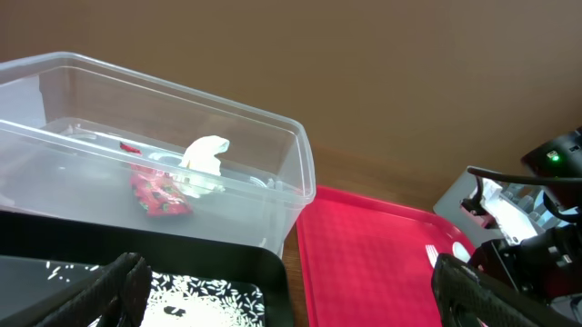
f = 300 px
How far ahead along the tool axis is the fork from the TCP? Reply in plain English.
The remaining forward travel before the fingers are even with the fork is 10.2 inches.
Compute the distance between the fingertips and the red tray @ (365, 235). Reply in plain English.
The red tray @ (365, 235) lies roughly 13.5 inches from the fingertips.
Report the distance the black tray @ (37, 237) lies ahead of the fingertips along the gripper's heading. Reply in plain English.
The gripper's remaining advance to be level with the black tray @ (37, 237) is 4.4 inches.
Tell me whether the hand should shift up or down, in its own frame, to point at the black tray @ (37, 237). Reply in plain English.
For pointing at the black tray @ (37, 237), the required vertical shift in the end effector's frame is down.
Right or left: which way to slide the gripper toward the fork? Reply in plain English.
Aligning the TCP with the fork requires a shift to the right.
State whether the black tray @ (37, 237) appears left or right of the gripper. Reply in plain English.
To bring the tool in line with the black tray @ (37, 237), nudge it left.
